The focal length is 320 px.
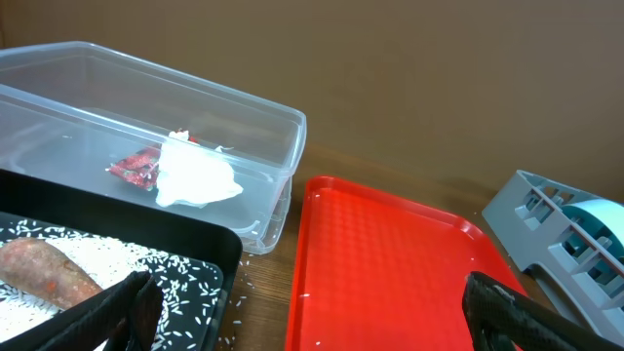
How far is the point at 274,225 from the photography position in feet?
1.202

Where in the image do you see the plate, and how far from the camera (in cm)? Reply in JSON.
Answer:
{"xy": [603, 212], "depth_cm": 44.4}

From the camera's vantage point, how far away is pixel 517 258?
48.0cm

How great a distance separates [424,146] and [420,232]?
0.217 metres

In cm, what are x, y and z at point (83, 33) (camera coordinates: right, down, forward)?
(-38.8, -24.2, 53.0)

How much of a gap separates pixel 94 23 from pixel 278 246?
0.495m

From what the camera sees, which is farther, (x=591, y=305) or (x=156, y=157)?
(x=591, y=305)

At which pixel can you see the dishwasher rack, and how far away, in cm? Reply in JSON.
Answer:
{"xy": [546, 224], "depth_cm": 45.4}

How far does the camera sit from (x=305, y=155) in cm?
57.0

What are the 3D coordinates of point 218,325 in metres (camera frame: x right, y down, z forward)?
(-0.073, 0.116, 0.245)

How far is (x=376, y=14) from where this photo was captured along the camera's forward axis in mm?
511

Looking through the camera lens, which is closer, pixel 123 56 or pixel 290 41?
pixel 123 56

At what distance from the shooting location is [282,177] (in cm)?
29.1

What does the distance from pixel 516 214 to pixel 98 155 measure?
0.581 m

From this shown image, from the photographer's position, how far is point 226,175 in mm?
291

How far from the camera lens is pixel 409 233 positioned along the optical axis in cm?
45.7

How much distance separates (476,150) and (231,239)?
534 millimetres

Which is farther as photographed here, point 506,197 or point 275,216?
point 506,197

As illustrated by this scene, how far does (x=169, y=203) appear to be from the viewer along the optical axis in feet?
1.063
